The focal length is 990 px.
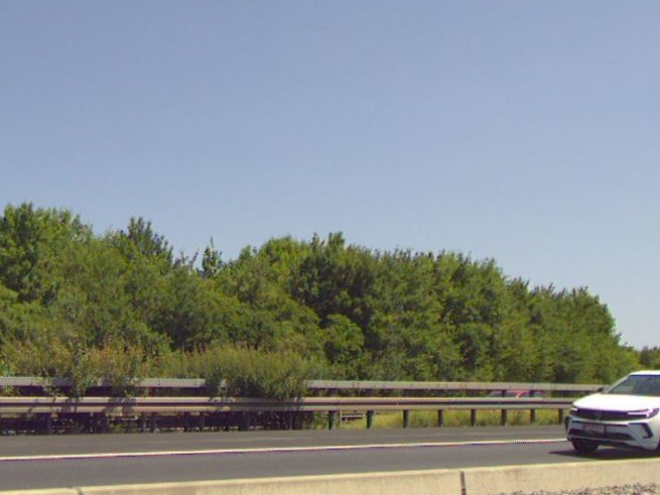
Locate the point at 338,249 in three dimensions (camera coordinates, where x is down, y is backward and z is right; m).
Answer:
(0.20, -71.60, 0.38)

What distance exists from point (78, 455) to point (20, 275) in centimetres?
3888

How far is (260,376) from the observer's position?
2325cm

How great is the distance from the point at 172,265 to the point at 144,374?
35.9m

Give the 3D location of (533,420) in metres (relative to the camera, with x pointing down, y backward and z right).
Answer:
(4.32, -27.05, 5.05)

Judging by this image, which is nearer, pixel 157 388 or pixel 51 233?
pixel 157 388

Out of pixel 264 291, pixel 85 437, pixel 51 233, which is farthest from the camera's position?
pixel 264 291

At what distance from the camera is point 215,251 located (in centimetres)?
6721

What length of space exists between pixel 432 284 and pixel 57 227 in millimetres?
32406

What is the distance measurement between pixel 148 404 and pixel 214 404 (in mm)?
1717

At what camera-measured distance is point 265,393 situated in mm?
23699

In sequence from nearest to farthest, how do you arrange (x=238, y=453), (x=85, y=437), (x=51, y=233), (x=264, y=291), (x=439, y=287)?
1. (x=238, y=453)
2. (x=85, y=437)
3. (x=51, y=233)
4. (x=264, y=291)
5. (x=439, y=287)

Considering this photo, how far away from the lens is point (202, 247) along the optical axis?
67.4 meters

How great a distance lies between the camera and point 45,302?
51326 mm

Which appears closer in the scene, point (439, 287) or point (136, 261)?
point (136, 261)

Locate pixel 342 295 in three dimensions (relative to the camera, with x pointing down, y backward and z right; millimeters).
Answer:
(3242, -70280, 680)

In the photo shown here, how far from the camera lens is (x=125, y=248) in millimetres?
59468

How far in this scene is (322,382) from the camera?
25.5 meters

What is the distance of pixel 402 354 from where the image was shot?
73.5 metres

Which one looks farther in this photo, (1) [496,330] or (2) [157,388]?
(1) [496,330]

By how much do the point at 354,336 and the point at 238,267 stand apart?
9.31m

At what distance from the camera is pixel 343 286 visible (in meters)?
71.4

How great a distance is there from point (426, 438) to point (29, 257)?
3707 cm
